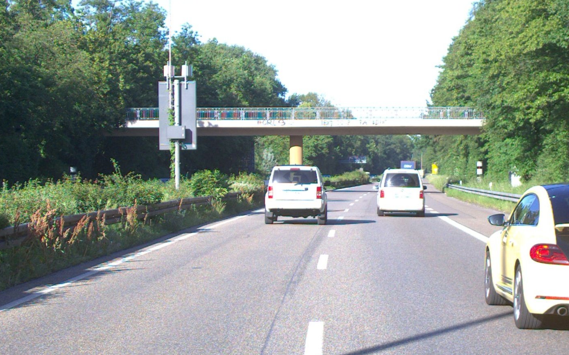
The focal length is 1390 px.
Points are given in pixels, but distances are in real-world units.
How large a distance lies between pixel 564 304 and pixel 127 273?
357 inches

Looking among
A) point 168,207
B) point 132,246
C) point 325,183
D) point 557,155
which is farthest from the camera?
point 557,155

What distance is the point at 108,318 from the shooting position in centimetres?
1426

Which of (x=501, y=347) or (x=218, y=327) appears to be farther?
(x=218, y=327)

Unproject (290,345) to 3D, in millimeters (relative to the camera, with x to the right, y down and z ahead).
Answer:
(51, 1488, 12412)

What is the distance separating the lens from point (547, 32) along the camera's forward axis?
55.7 meters

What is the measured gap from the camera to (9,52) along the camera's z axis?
75867 millimetres

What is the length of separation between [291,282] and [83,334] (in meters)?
6.48

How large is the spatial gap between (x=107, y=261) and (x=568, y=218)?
11.5 meters

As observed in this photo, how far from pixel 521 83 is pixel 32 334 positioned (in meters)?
60.9

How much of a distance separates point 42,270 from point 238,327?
644cm

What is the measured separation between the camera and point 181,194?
40.2 meters

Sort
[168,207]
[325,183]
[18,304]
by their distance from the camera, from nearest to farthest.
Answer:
1. [18,304]
2. [168,207]
3. [325,183]

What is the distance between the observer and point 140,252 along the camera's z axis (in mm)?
25507

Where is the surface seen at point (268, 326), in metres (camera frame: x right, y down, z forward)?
(-0.16, 1.48, 13.80)

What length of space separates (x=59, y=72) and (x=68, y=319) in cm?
6519

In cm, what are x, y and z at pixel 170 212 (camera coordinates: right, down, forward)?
(-304, 92, 3710)

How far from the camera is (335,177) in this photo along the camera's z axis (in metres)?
41.4

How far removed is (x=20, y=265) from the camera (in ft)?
60.5

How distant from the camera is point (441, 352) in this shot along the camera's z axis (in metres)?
11.9

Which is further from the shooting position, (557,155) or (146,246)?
(557,155)

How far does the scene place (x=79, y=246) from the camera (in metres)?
22.5
